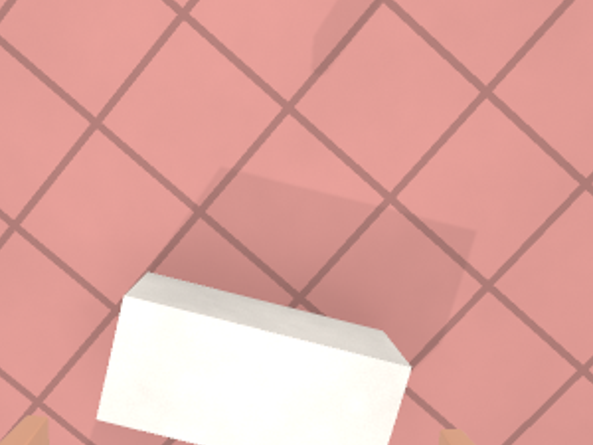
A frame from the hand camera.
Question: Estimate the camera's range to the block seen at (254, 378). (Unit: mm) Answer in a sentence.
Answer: From the viewpoint of this photo, the block seen at (254, 378) is 215 millimeters away.

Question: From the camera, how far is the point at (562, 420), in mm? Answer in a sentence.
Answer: The camera is separated from the point at (562, 420) by 276 millimeters.

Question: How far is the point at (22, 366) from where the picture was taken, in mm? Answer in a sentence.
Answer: The z-distance from the camera to the point at (22, 366) is 257 millimeters.

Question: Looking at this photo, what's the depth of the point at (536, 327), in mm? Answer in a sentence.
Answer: In this image, the depth of the point at (536, 327) is roughly 271 millimeters.

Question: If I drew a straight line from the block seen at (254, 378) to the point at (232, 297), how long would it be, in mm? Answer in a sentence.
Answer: The block seen at (254, 378) and the point at (232, 297) are 46 millimeters apart.

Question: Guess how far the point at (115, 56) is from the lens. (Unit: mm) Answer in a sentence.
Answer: As far as I can tell, the point at (115, 56) is 248 millimeters from the camera.

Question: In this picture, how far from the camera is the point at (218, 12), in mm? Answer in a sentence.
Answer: From the viewpoint of this photo, the point at (218, 12) is 249 millimeters away.

